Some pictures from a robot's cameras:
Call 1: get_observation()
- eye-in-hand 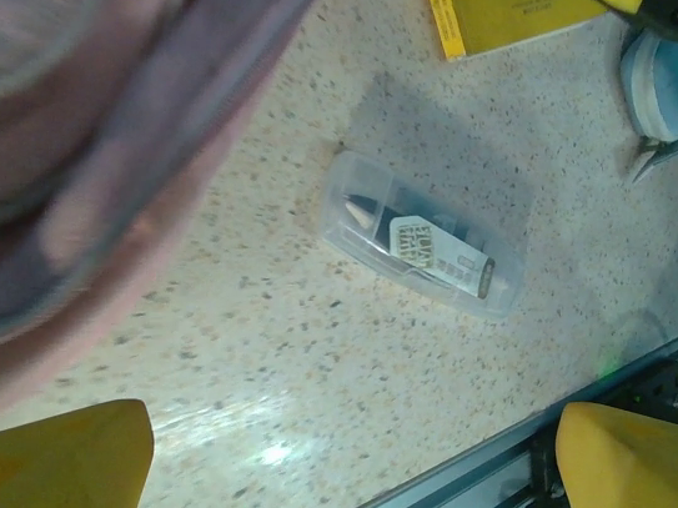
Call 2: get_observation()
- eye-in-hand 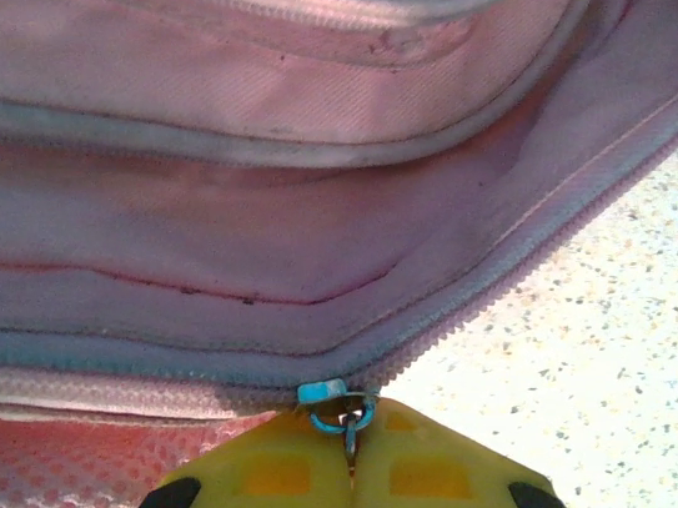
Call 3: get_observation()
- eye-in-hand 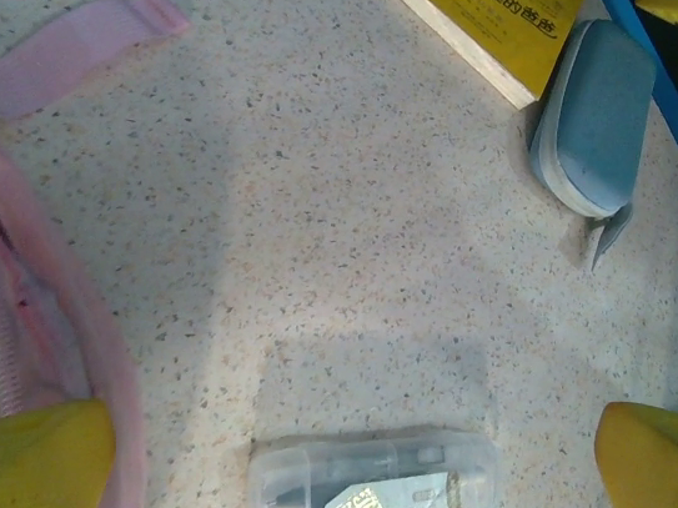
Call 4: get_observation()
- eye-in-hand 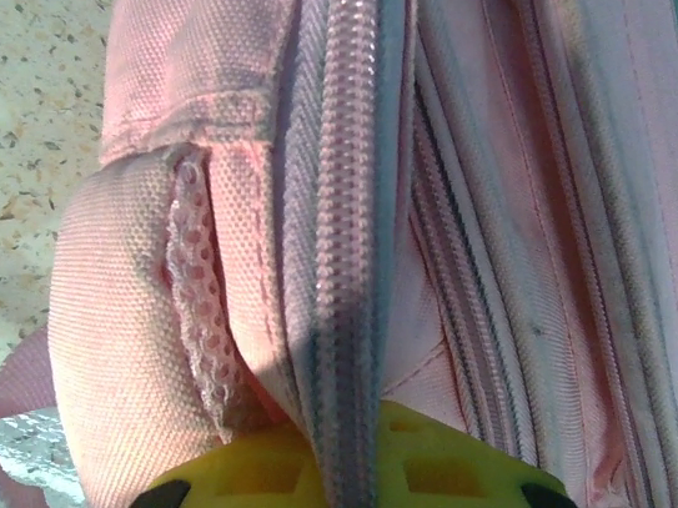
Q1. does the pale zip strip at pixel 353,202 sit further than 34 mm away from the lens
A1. yes

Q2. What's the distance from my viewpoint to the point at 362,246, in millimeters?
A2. 61 mm

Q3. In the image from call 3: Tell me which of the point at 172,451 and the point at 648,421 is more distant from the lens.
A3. the point at 172,451

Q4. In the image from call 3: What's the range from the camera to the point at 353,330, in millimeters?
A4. 252 mm

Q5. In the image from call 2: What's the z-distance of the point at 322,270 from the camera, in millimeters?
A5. 133 mm

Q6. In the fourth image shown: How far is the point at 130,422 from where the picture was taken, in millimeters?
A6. 73 mm

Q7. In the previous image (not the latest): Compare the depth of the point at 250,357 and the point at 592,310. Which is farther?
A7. the point at 592,310

